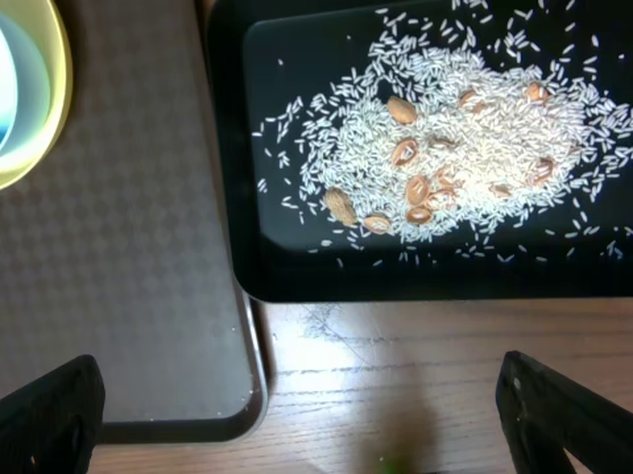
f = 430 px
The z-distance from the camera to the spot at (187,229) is 0.31m.
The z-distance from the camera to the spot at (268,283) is 0.29m.
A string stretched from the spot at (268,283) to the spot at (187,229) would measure 0.07m.
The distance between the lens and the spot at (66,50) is 0.27m.
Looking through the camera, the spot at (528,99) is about 0.26m away.
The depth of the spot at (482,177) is 0.27m.
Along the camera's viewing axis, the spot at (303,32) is 0.27m out.
